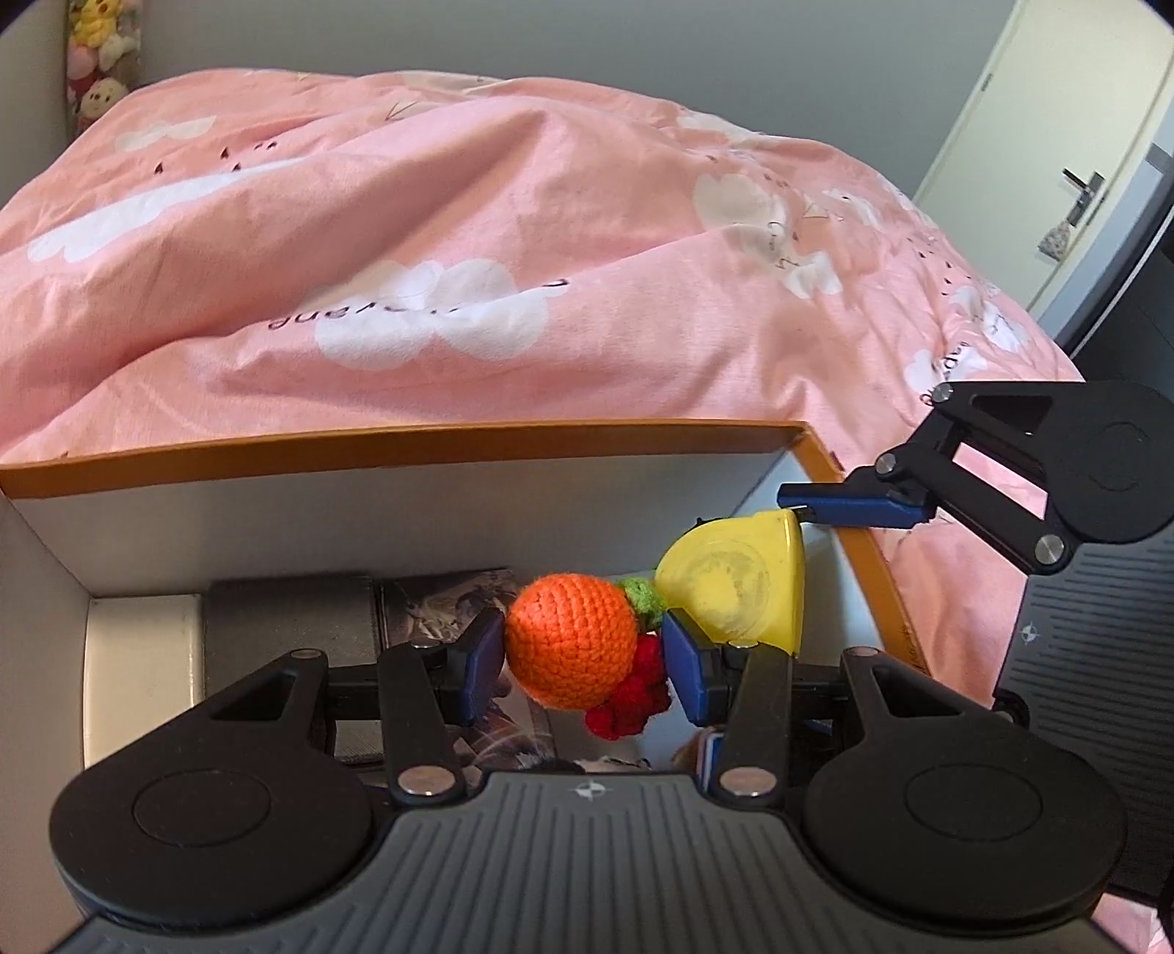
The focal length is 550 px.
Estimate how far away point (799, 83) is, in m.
1.454
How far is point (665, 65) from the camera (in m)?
1.388
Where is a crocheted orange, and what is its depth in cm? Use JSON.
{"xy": [572, 634], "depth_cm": 13.9}
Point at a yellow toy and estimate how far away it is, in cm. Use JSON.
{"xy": [735, 571], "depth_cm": 16.6}
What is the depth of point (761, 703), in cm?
8.0
